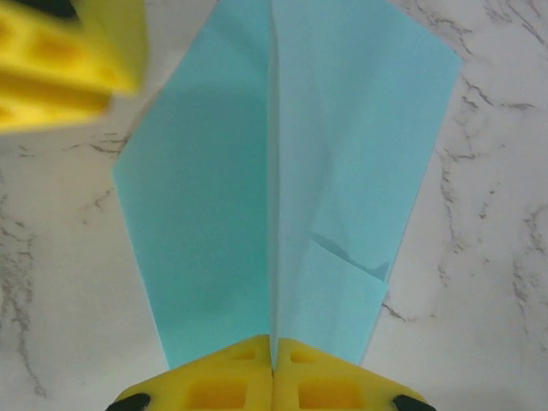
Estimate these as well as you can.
I wonder if pixel 474,85 is further away from the camera than pixel 522,361. (Y/N)
Y
Say how far pixel 156,328 is from the paper plane at 330,148. A rough figure will do. Spell it out.
Eight centimetres
Pixel 191,46 closer than pixel 156,328? (Y/N)
N
Not the pixel distance, the real one: how far is pixel 522,361 from pixel 191,46? A rough figure will do. Spell it out.
Sixteen centimetres
Work out how far the paper plane at 330,148 is from the camera's viewpoint. A rough figure will do. Spell it out.
Fourteen centimetres
Any idea how far pixel 245,278 is from pixel 176,310? A rough figure will do. Spell it out.
Two centimetres
